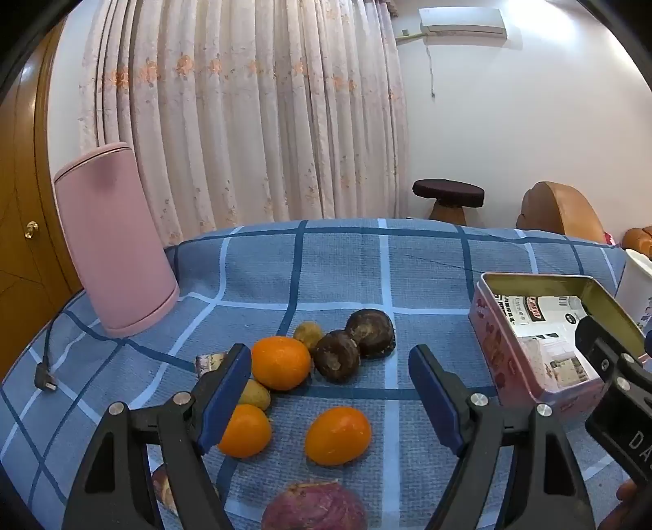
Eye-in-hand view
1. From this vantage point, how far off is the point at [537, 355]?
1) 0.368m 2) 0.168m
2) 0.168m
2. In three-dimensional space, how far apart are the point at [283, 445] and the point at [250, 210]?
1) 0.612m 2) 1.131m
2) 1.131m
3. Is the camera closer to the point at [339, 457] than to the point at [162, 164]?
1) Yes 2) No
1) Yes
